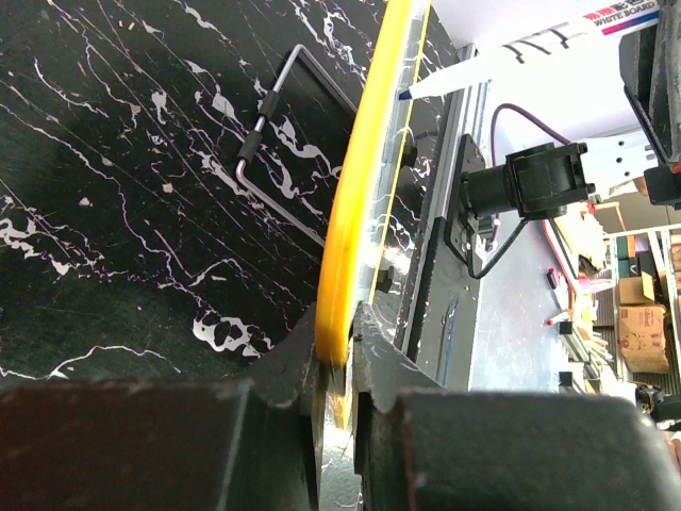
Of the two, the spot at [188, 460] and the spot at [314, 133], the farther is the spot at [314, 133].
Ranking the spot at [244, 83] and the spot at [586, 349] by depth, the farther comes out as the spot at [586, 349].
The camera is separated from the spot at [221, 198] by 0.28 m.
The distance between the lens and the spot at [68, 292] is 0.21 m.
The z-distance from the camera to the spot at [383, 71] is 0.09 m.
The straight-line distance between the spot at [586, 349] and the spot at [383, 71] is 1.04 m.
